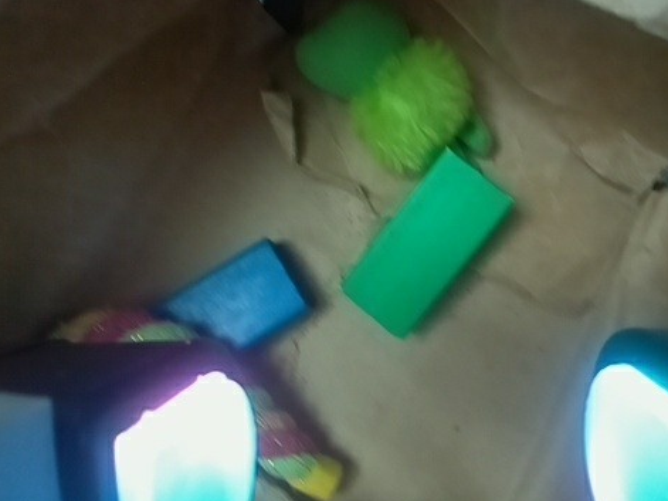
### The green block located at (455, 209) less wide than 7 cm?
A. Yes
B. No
A. Yes

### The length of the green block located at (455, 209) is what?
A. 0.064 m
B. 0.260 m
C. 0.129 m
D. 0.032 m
A. 0.064 m

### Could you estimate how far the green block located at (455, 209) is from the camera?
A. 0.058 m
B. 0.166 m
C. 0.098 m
B. 0.166 m

